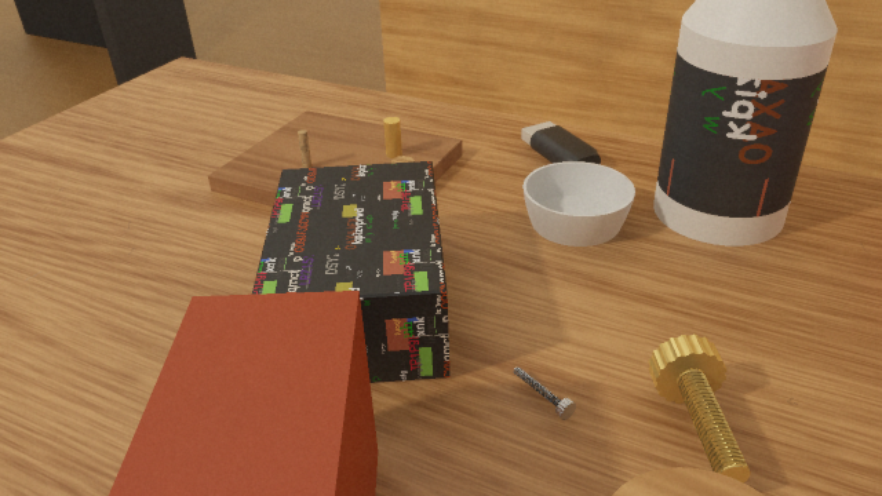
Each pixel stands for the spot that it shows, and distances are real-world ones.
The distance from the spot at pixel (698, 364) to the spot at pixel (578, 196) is 14.1 cm.
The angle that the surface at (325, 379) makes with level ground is 0°.
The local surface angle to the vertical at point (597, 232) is 15°.
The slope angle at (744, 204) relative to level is 90°.
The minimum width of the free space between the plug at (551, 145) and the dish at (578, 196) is 1.7 cm.
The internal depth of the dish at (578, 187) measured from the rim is 1.6 cm.
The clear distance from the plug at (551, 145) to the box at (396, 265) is 8.7 cm.
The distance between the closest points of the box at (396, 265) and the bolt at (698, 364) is 6.9 cm.
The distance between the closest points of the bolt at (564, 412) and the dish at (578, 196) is 8.5 cm.
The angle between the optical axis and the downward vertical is 56°.
